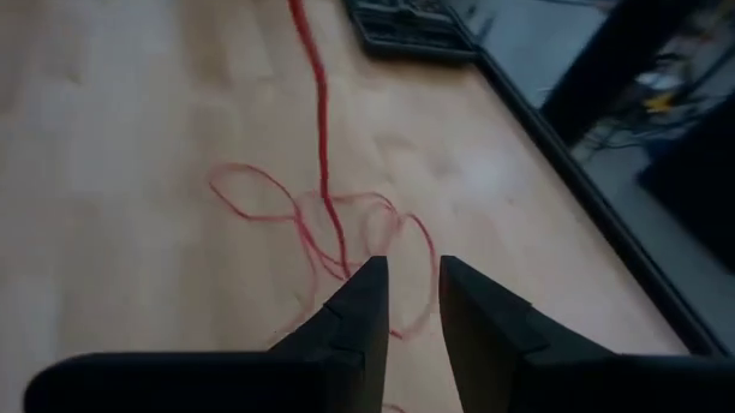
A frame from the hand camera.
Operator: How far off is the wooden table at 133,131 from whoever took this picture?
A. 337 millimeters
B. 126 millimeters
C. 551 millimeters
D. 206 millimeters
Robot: A
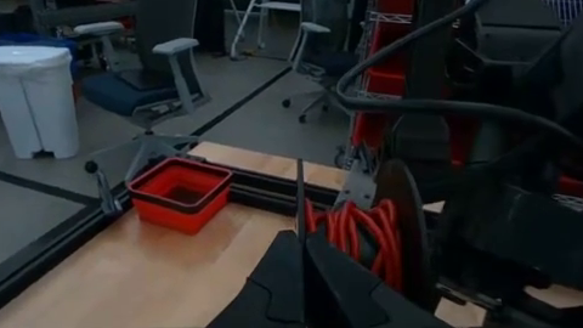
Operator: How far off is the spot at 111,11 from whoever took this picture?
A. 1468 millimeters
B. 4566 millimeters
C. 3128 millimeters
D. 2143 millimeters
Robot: C
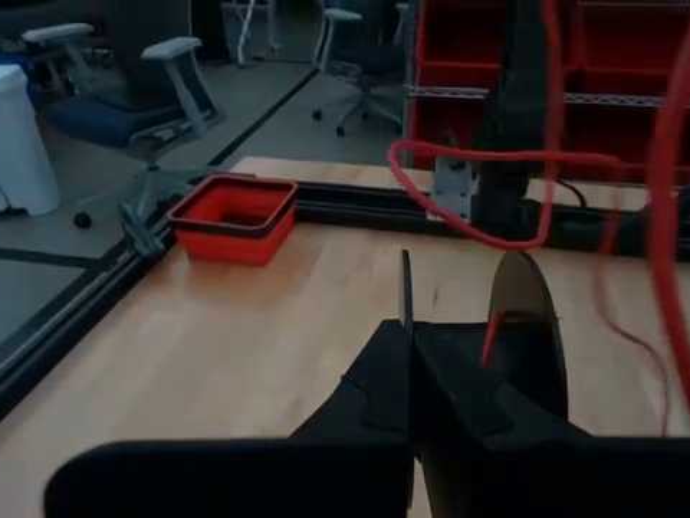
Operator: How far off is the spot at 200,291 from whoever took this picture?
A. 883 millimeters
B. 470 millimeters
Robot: B
